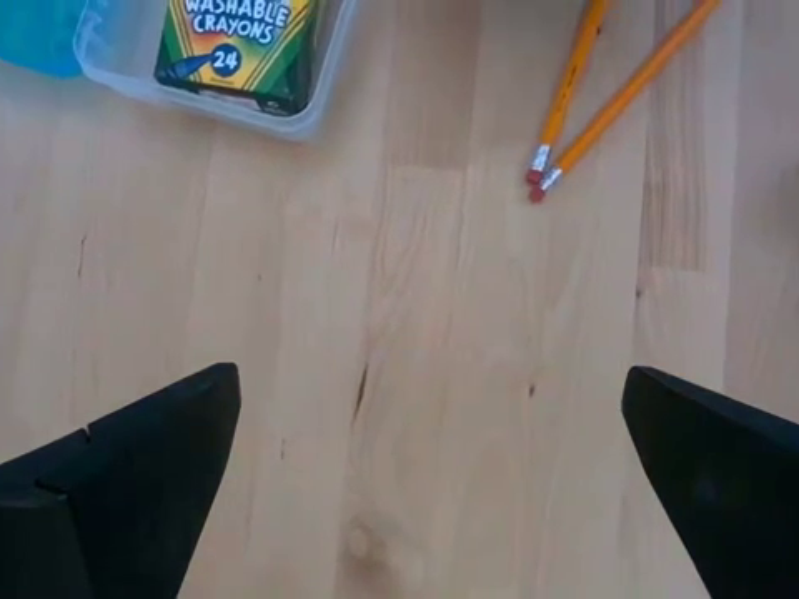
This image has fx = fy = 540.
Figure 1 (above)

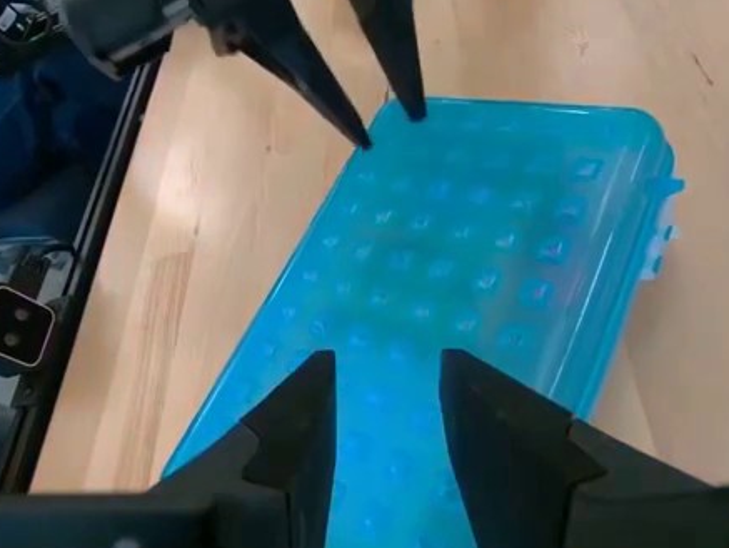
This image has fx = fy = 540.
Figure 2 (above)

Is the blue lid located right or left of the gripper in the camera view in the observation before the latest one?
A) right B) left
B
